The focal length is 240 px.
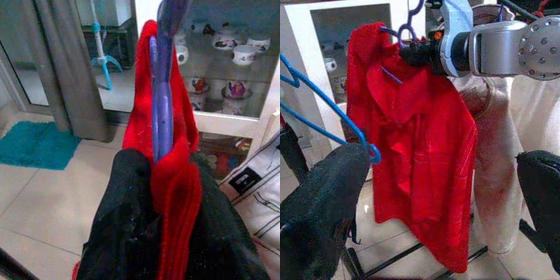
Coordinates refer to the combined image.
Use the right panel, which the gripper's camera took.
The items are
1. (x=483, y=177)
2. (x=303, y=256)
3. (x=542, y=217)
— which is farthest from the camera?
(x=483, y=177)

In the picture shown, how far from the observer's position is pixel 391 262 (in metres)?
0.839

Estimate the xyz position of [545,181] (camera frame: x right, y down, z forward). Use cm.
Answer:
(4.3, 1.4, 8.0)

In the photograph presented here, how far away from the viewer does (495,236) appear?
55.7cm

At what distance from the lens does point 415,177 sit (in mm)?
464

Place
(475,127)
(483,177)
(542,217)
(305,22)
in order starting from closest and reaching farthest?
(542,217), (475,127), (483,177), (305,22)

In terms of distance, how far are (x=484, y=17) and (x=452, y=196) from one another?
350 millimetres

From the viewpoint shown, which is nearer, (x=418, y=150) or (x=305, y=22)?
(x=418, y=150)

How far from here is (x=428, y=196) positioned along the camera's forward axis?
18.51 inches

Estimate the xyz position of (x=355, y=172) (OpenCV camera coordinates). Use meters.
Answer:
(-0.024, 0.012, 0.086)

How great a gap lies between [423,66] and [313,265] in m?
0.330

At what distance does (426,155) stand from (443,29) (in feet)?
0.694

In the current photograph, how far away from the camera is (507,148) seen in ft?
1.473

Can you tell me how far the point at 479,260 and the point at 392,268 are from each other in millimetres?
314

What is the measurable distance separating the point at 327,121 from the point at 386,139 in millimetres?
423

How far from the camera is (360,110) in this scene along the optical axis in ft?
1.753

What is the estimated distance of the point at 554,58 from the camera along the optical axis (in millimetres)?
210

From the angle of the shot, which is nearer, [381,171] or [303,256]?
[303,256]

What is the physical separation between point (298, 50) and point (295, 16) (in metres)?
0.097

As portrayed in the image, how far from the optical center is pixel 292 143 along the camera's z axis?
364 millimetres

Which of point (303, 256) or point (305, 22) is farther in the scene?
point (305, 22)

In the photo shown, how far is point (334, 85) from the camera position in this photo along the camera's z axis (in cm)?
82.3

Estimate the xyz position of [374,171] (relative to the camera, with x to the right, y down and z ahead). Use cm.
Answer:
(-11.6, 8.2, 60.3)
